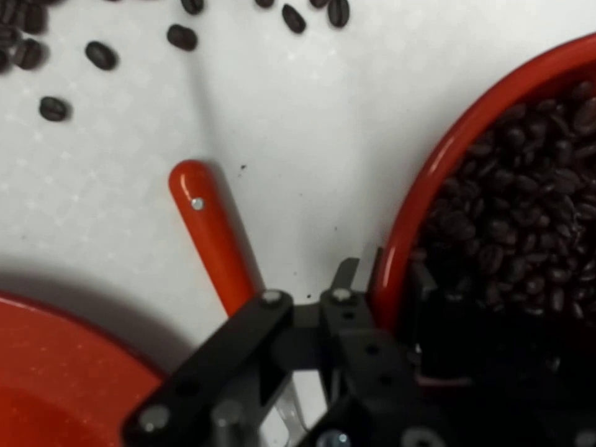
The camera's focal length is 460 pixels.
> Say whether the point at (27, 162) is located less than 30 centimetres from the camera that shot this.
Yes
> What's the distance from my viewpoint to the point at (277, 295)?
12.8 centimetres
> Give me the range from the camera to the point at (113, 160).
17.8 centimetres
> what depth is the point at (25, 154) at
17.4 centimetres
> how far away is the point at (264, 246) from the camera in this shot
19.1 centimetres
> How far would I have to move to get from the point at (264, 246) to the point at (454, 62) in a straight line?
10.7 centimetres
